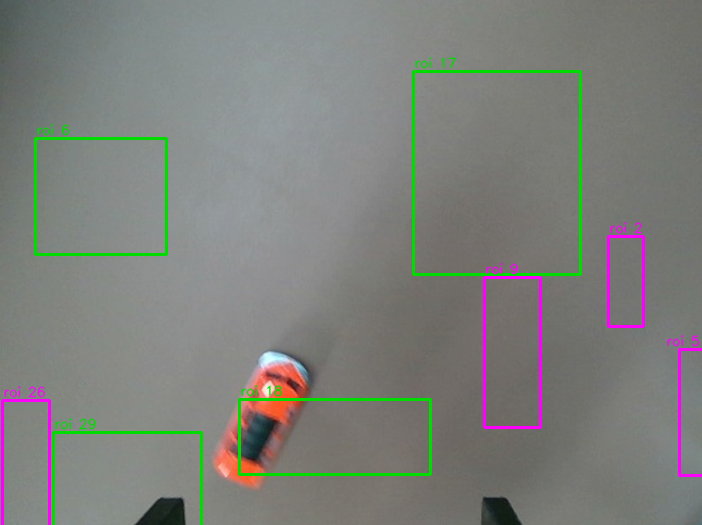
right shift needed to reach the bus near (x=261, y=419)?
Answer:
No.
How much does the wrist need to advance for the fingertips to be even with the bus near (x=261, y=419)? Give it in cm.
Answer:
30.0
